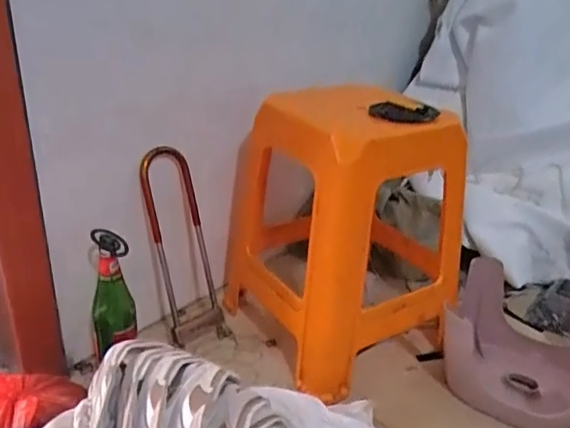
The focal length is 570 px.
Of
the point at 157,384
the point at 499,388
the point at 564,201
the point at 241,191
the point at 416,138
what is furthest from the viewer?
the point at 564,201

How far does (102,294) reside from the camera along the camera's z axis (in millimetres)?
889

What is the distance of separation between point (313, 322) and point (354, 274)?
0.119m

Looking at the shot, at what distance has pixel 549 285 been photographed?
50.46 inches

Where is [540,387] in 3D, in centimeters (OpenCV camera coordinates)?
(45.8, 31.0, 101.5)

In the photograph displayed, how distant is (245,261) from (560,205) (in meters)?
0.750

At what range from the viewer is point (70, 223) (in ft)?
3.119

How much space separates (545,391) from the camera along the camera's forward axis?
1.021 meters

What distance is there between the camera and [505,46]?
1.405 m

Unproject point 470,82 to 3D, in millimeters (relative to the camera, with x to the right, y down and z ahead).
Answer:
(473, -335, 1440)

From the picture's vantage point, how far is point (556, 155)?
4.391 ft

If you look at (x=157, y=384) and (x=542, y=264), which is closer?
(x=157, y=384)

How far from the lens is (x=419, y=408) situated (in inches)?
40.33

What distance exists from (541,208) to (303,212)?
57.7 centimetres

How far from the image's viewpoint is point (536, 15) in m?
1.376

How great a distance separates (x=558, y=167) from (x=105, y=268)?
3.453 ft

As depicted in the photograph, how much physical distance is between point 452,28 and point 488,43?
0.392 ft

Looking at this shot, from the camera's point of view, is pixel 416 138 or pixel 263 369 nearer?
pixel 416 138

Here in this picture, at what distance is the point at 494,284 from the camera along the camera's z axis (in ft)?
3.686

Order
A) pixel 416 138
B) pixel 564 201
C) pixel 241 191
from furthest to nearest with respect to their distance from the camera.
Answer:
pixel 564 201, pixel 241 191, pixel 416 138

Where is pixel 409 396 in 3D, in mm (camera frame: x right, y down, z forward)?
(231, 340, 1053)

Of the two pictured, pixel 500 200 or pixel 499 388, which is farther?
pixel 500 200

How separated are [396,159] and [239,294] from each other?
465 millimetres
